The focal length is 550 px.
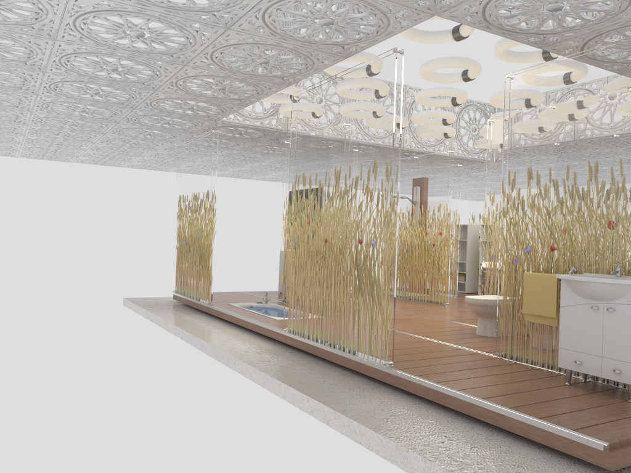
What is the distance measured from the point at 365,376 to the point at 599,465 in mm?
2202

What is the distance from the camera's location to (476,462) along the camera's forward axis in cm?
298

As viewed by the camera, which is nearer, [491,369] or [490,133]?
[491,369]

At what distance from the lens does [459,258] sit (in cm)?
1195

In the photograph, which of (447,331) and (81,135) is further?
(81,135)

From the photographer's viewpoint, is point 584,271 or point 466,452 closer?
point 466,452

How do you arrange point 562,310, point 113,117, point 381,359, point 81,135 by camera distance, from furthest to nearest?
point 81,135, point 113,117, point 381,359, point 562,310

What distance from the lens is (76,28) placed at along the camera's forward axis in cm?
478

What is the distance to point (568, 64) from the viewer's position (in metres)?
4.49

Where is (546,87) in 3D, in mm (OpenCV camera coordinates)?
(1968, -1269, 4660)

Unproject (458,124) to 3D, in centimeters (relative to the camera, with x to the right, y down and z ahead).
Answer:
(289, -227, 1103)

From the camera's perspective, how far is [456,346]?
5.52 meters

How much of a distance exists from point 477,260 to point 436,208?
2.95 m

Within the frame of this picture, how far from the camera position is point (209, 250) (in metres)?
8.14

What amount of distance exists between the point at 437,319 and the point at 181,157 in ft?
16.9

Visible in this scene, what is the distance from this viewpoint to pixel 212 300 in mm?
8175

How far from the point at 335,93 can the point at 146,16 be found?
1.79m

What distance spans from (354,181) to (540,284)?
179 cm

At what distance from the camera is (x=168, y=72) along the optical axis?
235 inches

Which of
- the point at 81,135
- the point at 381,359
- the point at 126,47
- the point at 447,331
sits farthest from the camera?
the point at 81,135

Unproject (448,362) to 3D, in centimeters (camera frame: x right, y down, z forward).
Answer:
(115, 109, 473)

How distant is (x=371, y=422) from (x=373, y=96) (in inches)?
105

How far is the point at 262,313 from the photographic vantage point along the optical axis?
768 centimetres
